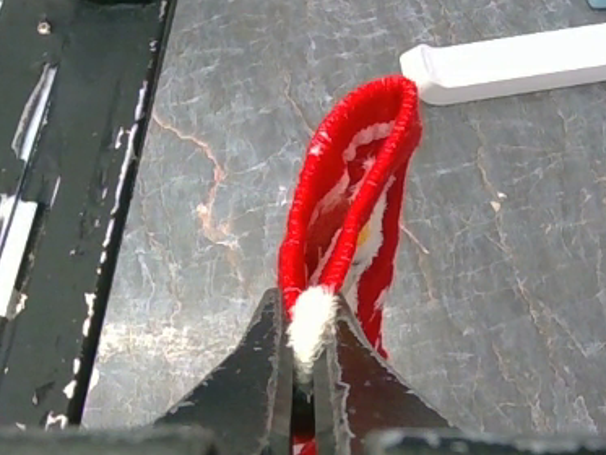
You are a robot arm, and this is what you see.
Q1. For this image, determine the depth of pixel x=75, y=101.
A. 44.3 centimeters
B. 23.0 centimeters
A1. A

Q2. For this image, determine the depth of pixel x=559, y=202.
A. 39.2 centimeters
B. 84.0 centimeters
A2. A

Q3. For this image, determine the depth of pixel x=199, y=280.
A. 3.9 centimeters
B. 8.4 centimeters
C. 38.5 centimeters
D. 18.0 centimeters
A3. C

